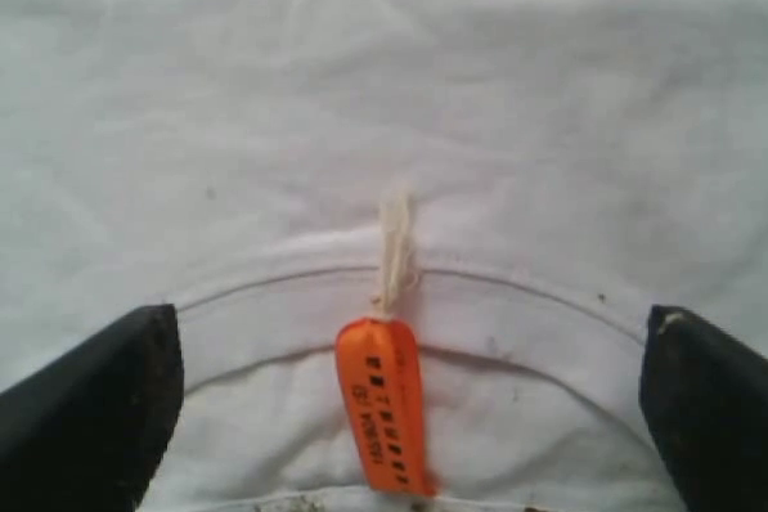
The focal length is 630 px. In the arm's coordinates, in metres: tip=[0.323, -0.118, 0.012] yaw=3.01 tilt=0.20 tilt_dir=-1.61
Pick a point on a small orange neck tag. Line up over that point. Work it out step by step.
Small orange neck tag: pixel (382, 405)
Where the gripper would land: (418, 303)
Gap right in the picture ≈ -0.007 m
Gap up in the picture ≈ -0.016 m
Picture right, in the arm's axes = (cos(yaw), sin(yaw)) = (cos(3.01), sin(3.01)) = (-0.991, 0.131)
Picture up, in the arm's axes = (-sin(yaw), cos(yaw)) = (-0.131, -0.991)
Move = gap right · picture right + gap up · picture up = -0.007 · (-0.991, 0.131) + (-0.016) · (-0.131, -0.991) = (0.009, 0.015) m
Target = tip + move = (0.323, -0.118) + (0.009, 0.015) = (0.332, -0.103) m
Length of the move = √(0.009² + 0.015²) = 0.017 m
Lined up before moving (within 0.02 m)? 0.017 < 0.02, so yes
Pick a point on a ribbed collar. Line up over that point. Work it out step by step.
Ribbed collar: pixel (515, 333)
Where the gripper would land: (418, 303)
Gap right in the picture ≈ 0.022 m
Gap up in the picture ≈ -0.007 m
Picture right, in the arm's axes = (cos(yaw), sin(yaw)) = (cos(3.01), sin(3.01)) = (-0.991, 0.131)
Picture up, in the arm's axes = (-sin(yaw), cos(yaw)) = (-0.131, -0.991)
Move = gap right · picture right + gap up · picture up = 0.022 · (-0.991, 0.131) + (-0.007) · (-0.131, -0.991) = (-0.021, 0.010) m
Target = tip + move = (0.323, -0.118) + (-0.021, 0.010) = (0.302, -0.108) m
Length of the move = √((-0.021)² + 0.010²) = 0.023 m
Lined up before moving (within 0.02 m)? 0.023 ≥ 0.02, so no
